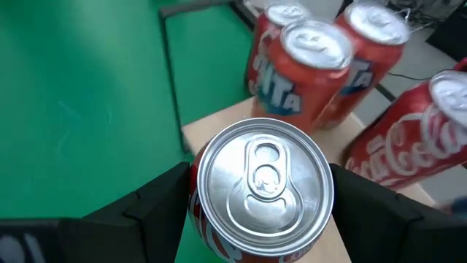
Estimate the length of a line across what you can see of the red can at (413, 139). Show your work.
Physical size ≈ 6.3 cm
Edges: (397, 99), (428, 176)
Size in the image = sqrt((428 - 397)^2 + (176 - 99)^2) = 83 px
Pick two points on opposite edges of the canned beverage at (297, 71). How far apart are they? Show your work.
Physical size ≈ 5.8 cm
Edges: (267, 62), (342, 85)
Size in the image = sqrt((342 - 267)^2 + (85 - 62)^2) = 78 px
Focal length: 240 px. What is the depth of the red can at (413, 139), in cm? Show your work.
Depth = focal length * physical size / size in the image = 240 * 6.3 / 83 = 18.2 cm
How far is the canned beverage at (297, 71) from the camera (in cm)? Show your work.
Depth = focal length * physical size / size in the image = 240 * 5.8 / 78 = 17.8 cm
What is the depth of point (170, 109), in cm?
32.9
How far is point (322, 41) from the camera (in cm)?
17.3
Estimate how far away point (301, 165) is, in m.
0.089
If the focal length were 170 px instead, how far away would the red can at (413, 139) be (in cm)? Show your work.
Depth = focal length * physical size / size in the image = 170 * 6.3 / 83 = 12.9 cm
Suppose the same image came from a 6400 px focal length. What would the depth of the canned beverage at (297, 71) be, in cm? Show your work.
Depth = focal length * physical size / size in the image = 6400 * 5.8 / 78 = 475.9 cm
